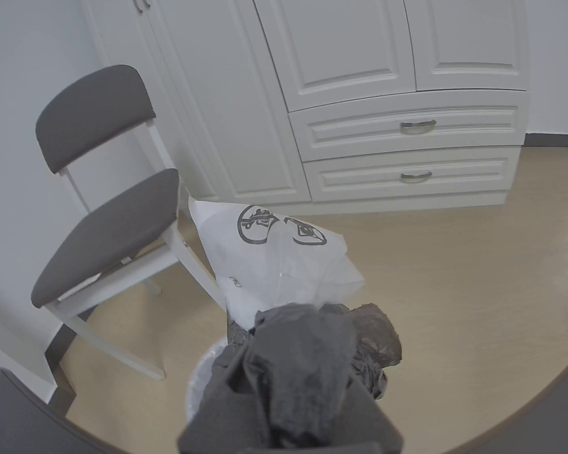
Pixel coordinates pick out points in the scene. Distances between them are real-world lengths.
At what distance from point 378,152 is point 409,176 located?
14.7 cm

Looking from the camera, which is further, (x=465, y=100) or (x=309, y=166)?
(x=309, y=166)

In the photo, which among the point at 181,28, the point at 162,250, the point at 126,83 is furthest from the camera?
the point at 181,28

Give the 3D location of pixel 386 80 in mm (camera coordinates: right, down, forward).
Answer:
(292, -407, 466)

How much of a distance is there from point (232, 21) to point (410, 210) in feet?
3.00

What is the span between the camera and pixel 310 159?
28.19 inches

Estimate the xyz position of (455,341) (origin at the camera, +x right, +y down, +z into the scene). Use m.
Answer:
(0.409, 0.288, 0.386)

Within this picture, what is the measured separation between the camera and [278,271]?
90 millimetres

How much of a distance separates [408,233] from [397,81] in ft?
1.64

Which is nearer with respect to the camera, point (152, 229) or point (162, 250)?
point (152, 229)

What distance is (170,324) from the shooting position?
67.1cm

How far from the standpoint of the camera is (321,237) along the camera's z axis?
0.11 metres

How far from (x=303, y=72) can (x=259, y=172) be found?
0.42 metres

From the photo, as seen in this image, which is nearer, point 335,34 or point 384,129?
point 335,34

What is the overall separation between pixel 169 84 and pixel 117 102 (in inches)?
11.49

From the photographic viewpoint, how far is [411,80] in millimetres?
443

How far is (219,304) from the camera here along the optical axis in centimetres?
45.7

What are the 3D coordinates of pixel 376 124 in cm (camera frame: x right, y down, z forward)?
(28.4, -30.8, 56.0)

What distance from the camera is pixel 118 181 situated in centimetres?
96.0

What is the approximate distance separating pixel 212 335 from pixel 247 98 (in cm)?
77.7

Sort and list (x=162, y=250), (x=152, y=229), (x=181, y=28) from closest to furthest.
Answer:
(x=152, y=229) → (x=162, y=250) → (x=181, y=28)

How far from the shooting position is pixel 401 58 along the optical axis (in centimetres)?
41.3

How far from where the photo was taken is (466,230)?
0.59 m
